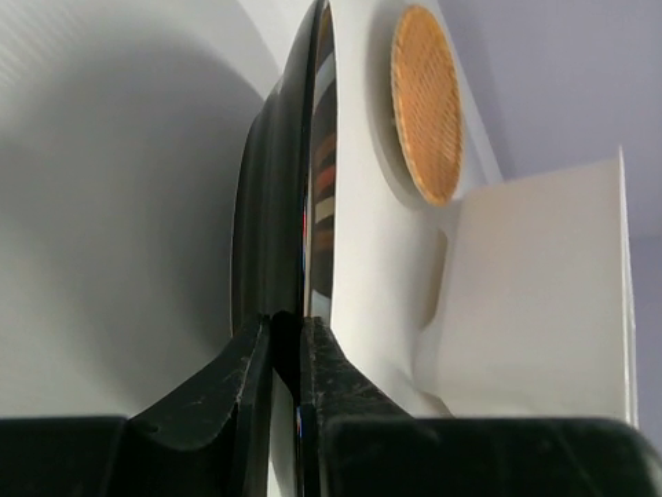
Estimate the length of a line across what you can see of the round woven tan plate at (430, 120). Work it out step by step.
Actual size ≈ 17.2 cm
Opposite edges: (411, 6), (442, 204)
Size in pixels = √((442 − 411)² + (204 − 6)²) = 200 px
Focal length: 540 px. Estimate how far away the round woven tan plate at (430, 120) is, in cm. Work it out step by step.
Depth = focal length × actual size ÷ size in pixels = 540 × 17.2 ÷ 200 = 46.4 cm
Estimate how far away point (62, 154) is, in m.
0.192
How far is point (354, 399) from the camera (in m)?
0.085
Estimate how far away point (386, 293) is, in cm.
43.0
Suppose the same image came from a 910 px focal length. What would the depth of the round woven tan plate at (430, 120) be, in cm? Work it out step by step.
Depth = focal length × actual size ÷ size in pixels = 910 × 17.2 ÷ 200 = 78.3 cm
